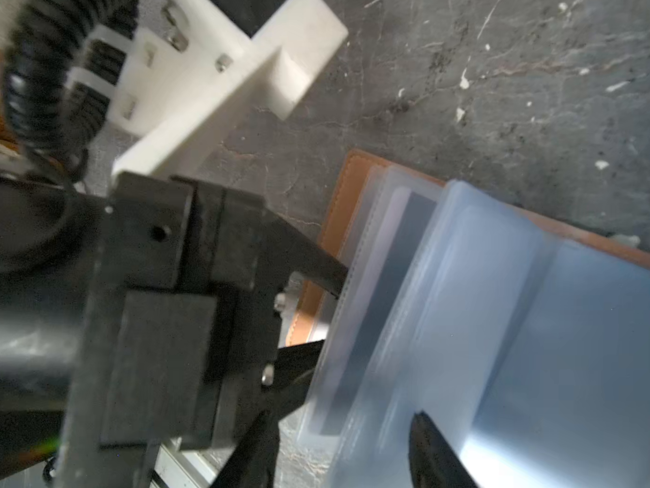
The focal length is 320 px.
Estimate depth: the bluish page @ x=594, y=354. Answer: 10.3 cm
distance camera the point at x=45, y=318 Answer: 7.6 cm
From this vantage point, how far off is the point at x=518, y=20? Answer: 12.3 cm
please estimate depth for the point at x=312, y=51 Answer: 10.3 cm
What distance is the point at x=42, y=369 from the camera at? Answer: 7.5 cm
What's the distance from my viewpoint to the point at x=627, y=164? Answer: 10.4 cm
